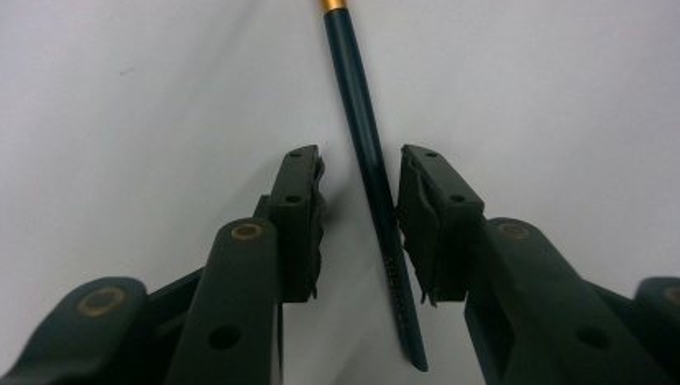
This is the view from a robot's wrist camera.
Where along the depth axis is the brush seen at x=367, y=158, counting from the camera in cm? 10.8
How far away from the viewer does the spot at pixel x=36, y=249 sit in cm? 10.5
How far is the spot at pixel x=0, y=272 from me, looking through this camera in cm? 10.5
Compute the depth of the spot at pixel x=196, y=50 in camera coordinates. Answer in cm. 10.6
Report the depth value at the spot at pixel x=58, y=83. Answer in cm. 10.3
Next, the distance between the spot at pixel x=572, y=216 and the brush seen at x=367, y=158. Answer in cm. 7.2
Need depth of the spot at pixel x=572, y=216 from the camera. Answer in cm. 11.8
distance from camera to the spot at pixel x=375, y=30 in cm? 10.9
